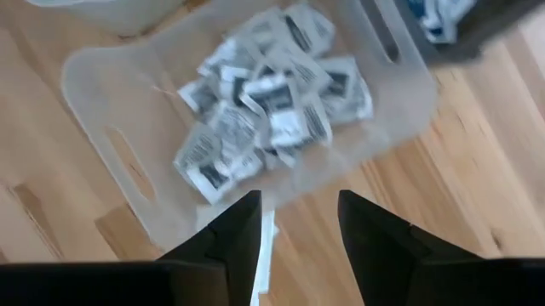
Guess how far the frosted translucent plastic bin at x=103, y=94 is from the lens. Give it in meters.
About 0.24 meters.
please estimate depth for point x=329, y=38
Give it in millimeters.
I'd say 227 millimeters.
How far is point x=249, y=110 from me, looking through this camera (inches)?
Around 8 inches.
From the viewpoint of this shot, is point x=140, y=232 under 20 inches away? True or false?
true
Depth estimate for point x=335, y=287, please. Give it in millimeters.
Around 254 millimeters.
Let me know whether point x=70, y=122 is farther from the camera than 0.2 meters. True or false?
true
